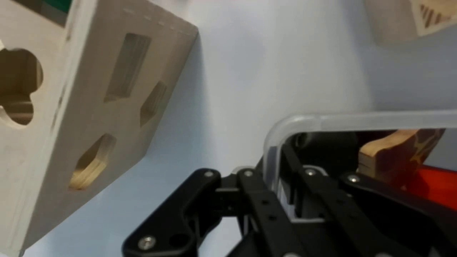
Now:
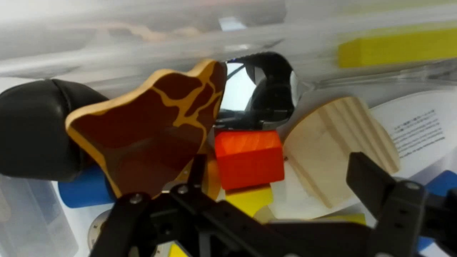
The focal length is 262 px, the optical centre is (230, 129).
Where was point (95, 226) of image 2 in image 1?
hidden
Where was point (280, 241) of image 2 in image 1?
on the gripper
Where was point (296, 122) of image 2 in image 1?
out of view
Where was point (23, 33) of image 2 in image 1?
[298, 62]
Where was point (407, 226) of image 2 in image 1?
on the gripper
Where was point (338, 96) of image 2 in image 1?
out of view
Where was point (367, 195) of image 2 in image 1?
on the gripper
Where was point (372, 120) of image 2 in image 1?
out of view
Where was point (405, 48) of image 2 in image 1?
out of view
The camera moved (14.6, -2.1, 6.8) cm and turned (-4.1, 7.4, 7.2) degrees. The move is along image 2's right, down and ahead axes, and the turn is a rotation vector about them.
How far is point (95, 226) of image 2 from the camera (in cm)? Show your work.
In image 1: hidden, so can't triangulate
Estimated depth ≈ 17.1 cm
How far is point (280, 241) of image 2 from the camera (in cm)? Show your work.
In image 1: it moves with the camera, so can't triangulate
Estimated depth ≈ 7.6 cm
